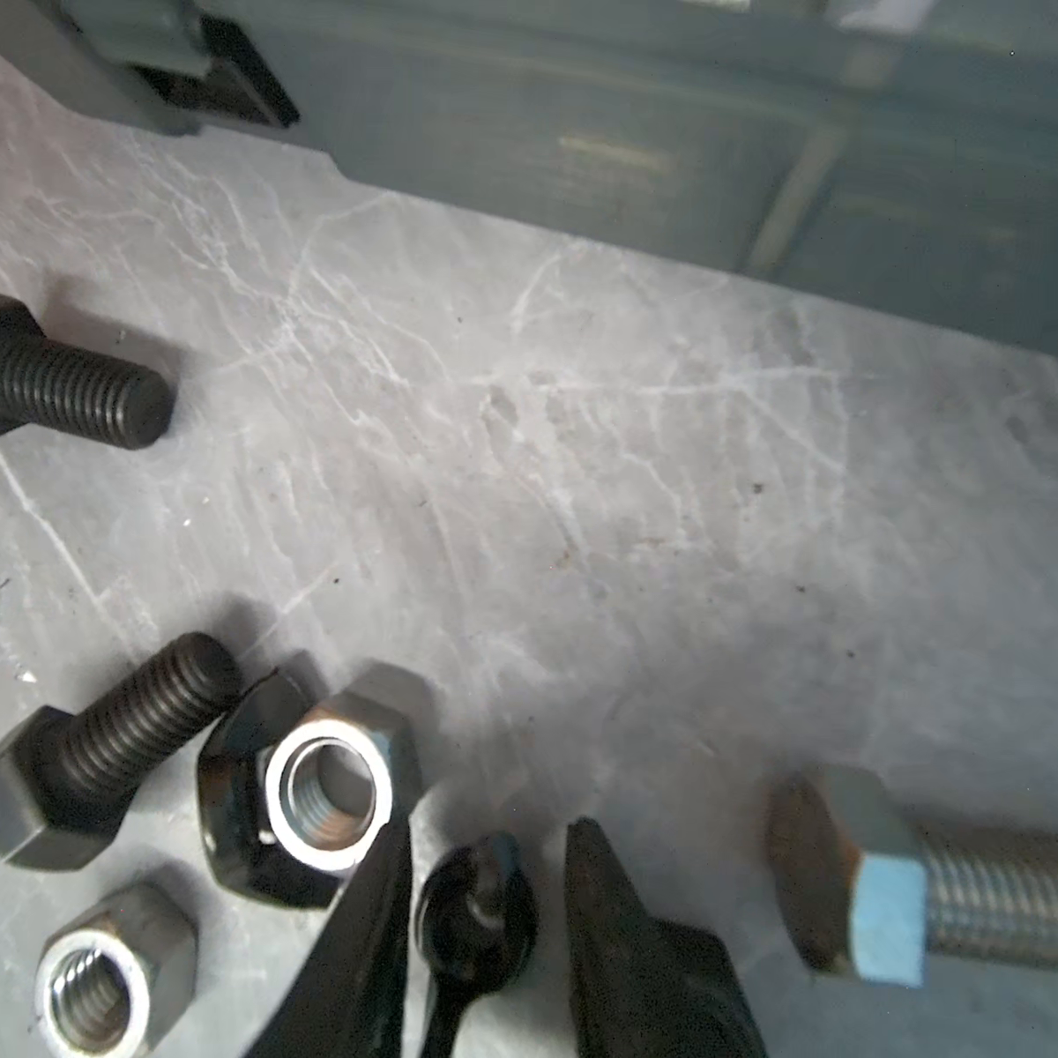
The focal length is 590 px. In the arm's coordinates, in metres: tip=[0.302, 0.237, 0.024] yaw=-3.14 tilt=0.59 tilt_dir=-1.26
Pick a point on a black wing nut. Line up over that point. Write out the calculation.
Black wing nut: pixel (475, 926)
Where the gripper would land: (483, 847)
Error right in the image ≈ -0.001 m
Error up in the image ≈ -0.011 m
Image right, in the arm's axes = (cos(yaw), sin(yaw)) = (cos(-3.14), sin(-3.14)) = (-1.000, -0.002)
Image up, in the arm's axes = (-sin(yaw), cos(yaw)) = (0.002, -1.000)
Move = error right × image right + error up × image up = -0.001 × (-1.000, -0.002) + (-0.011) × (0.002, -1.000) = (0.001, 0.011) m
Target = tip + move = (0.302, 0.237) + (0.001, 0.011) = (0.303, 0.248) m
Length of the move = √(0.001² + 0.011²) = 0.011 m
Already lined up (within 0.02 m)? 0.011 < 0.02, so yes
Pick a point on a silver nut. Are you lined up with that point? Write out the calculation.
Silver nut: pixel (325, 793)
Where the gripper would land: (483, 847)
Error right in the image ≈ -0.032 m
Error up in the image ≈ 0.002 m
Image right, in the arm's axes = (cos(yaw), sin(yaw)) = (cos(-3.14), sin(-3.14)) = (-1.000, -0.002)
Image up, in the arm's axes = (-sin(yaw), cos(yaw)) = (0.002, -1.000)
Move = error right × image right + error up × image up = -0.032 × (-1.000, -0.002) + 0.002 × (0.002, -1.000) = (0.032, -0.002) m
Target = tip + move = (0.302, 0.237) + (0.032, -0.002) = (0.334, 0.235) m
Length of the move = √(0.032² + (-0.002)²) = 0.032 m
Lined up (within 0.02 m)? 0.032 ≥ 0.02, so no
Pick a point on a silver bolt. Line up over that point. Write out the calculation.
Silver bolt: pixel (989, 897)
Where the gripper would land: (483, 847)
Error right in the image ≈ 0.068 m
Error up in the image ≈ 0.002 m
Image right, in the arm's axes = (cos(yaw), sin(yaw)) = (cos(-3.14), sin(-3.14)) = (-1.000, -0.002)
Image up, in the arm's axes = (-sin(yaw), cos(yaw)) = (0.002, -1.000)
Move = error right × image right + error up × image up = 0.068 × (-1.000, -0.002) + 0.002 × (0.002, -1.000) = (-0.068, -0.002) m
Target = tip + move = (0.302, 0.237) + (-0.068, -0.002) = (0.234, 0.235) m
Length of the move = √((-0.068)² + (-0.002)²) = 0.068 m
Already lined up (within 0.02 m)? 0.068 ≥ 0.02, so no
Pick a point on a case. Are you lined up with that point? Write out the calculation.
Case: pixel (852, 138)
Where the gripper would land: (483, 847)
Error right in the image ≈ 0.046 m
Error up in the image ≈ 0.084 m
Image right, in the arm's axes = (cos(yaw), sin(yaw)) = (cos(-3.14), sin(-3.14)) = (-1.000, -0.002)
Image up, in the arm's axes = (-sin(yaw), cos(yaw)) = (0.002, -1.000)
Move = error right × image right + error up × image up = 0.046 × (-1.000, -0.002) + 0.084 × (0.002, -1.000) = (-0.046, -0.084) m
Target = tip + move = (0.302, 0.237) + (-0.046, -0.084) = (0.256, 0.153) m
Length of the move = √((-0.046)² + (-0.084)²) = 0.096 m
Lined up (within 0.02 m)? 0.096 ≥ 0.02, so no
